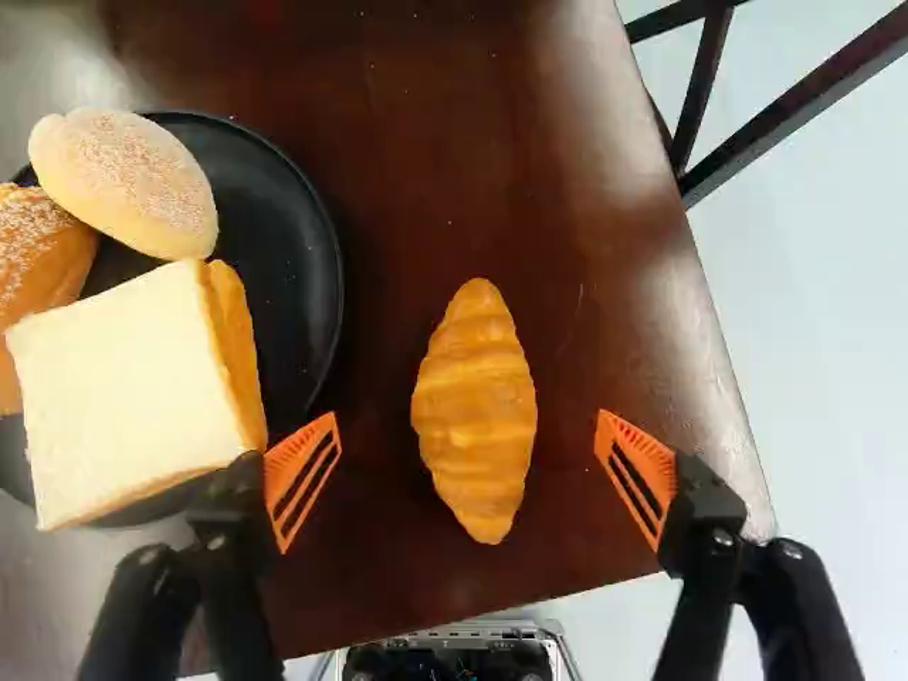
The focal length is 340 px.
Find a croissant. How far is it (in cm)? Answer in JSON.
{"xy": [474, 410], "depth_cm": 16.6}
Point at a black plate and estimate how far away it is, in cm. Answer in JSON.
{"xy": [292, 264], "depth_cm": 21.4}
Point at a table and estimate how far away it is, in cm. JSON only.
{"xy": [427, 156], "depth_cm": 23.3}
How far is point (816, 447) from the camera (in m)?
0.930
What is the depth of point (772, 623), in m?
0.095
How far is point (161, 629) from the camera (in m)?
0.092
